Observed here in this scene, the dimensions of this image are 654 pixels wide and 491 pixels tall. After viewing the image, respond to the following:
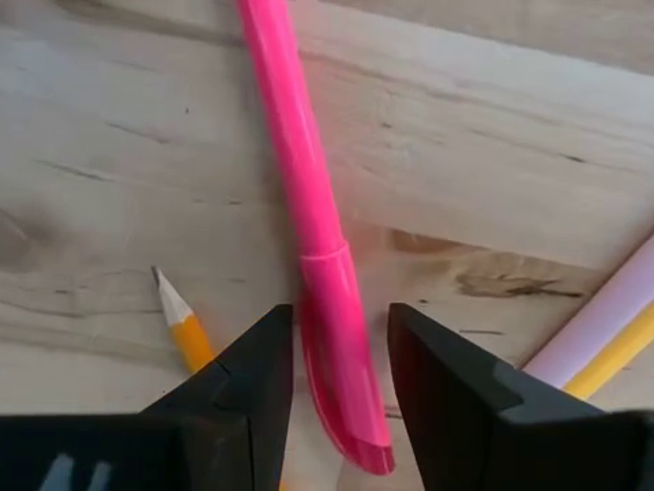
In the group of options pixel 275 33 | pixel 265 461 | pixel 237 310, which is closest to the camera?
pixel 265 461

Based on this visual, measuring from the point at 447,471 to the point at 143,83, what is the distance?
9.7 cm

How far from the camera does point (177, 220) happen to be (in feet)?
0.34

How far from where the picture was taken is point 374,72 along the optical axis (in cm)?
9.6

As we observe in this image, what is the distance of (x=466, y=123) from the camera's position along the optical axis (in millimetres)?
100

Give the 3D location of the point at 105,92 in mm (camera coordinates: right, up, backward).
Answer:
(-49, 34, -95)

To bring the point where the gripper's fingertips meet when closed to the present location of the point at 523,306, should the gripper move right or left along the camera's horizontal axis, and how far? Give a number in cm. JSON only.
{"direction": "right", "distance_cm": 4.5}

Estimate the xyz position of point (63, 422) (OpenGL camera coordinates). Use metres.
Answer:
(-0.021, -0.014, -0.033)

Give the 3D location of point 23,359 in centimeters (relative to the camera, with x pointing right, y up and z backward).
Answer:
(-8.2, -3.1, -11.4)

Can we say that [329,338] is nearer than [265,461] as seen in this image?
No

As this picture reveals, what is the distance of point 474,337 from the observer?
11.5 cm

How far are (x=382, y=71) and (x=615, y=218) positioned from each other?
0.214 ft

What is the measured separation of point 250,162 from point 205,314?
0.133ft

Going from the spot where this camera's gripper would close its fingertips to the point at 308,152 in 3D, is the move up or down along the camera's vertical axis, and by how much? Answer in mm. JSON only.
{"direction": "up", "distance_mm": 39}

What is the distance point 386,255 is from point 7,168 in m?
0.09

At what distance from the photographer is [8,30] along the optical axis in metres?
0.09

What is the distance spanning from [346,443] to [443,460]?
4.8 cm

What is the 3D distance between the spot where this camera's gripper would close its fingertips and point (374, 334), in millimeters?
10

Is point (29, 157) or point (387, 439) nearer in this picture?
point (29, 157)

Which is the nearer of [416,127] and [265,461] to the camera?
[265,461]

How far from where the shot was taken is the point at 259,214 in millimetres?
104

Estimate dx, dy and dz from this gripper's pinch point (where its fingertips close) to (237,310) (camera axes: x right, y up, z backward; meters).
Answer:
(-0.027, 0.002, -0.002)

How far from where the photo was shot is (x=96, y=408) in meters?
0.12

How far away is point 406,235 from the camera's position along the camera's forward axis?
4.20 inches

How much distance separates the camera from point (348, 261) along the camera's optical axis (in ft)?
0.34

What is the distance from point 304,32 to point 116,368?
0.318 ft

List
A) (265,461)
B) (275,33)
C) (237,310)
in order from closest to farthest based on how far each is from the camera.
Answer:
(265,461) < (275,33) < (237,310)
